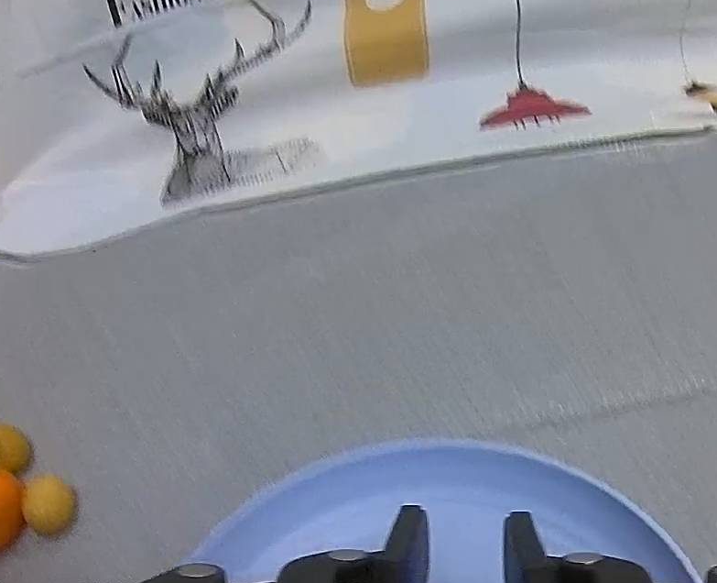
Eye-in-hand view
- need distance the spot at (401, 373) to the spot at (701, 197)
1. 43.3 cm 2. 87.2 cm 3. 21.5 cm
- 3. 21.5 cm
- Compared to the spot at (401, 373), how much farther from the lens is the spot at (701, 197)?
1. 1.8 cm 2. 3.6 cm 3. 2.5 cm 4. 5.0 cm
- 4. 5.0 cm
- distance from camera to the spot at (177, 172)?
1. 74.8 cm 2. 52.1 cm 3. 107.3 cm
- 2. 52.1 cm
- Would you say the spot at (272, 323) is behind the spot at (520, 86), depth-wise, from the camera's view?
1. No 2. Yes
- 1. No
